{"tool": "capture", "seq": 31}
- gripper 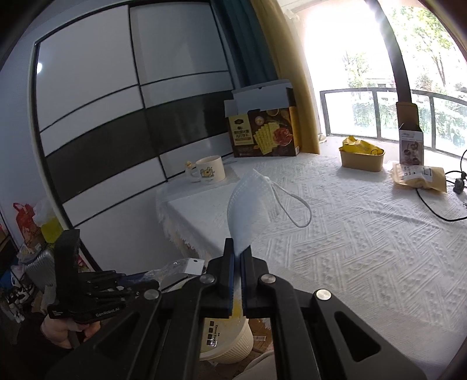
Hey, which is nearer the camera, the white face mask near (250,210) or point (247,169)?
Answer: white face mask near (250,210)
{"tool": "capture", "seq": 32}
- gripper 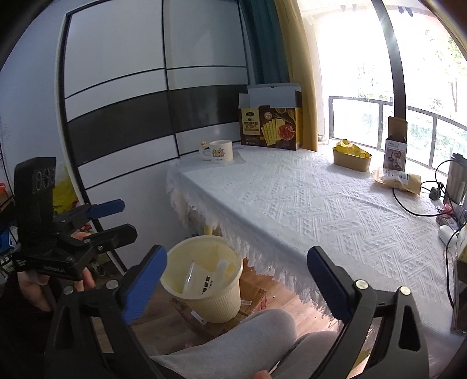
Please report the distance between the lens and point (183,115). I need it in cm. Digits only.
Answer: 86.9
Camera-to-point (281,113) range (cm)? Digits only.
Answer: 78.6
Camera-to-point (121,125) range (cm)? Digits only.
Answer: 69.7
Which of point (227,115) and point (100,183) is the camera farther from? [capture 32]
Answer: point (227,115)
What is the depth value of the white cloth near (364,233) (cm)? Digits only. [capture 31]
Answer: 24.5
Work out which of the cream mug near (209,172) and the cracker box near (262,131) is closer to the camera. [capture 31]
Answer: cream mug
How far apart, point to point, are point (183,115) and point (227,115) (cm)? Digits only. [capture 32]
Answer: 28.4
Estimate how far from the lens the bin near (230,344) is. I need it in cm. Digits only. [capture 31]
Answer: 25.3
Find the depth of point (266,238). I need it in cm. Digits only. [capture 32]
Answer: 32.4
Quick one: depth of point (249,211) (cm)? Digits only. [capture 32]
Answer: 40.1
